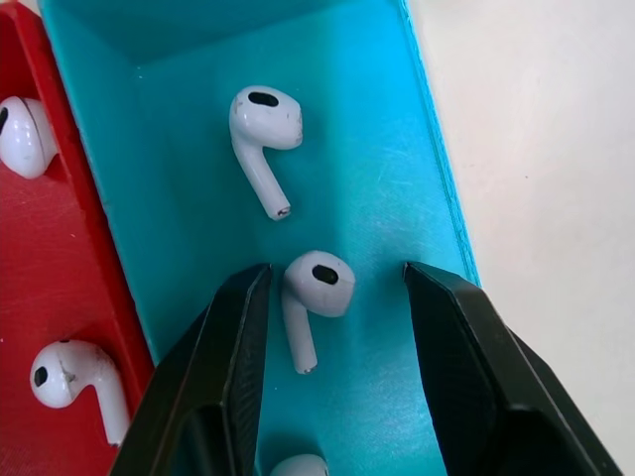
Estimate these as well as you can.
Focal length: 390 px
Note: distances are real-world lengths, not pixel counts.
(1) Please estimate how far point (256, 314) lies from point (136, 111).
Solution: around 57 mm
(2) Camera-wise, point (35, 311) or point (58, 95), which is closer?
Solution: point (58, 95)
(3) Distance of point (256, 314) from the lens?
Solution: around 79 mm
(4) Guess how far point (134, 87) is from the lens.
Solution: around 94 mm
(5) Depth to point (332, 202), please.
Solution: around 99 mm
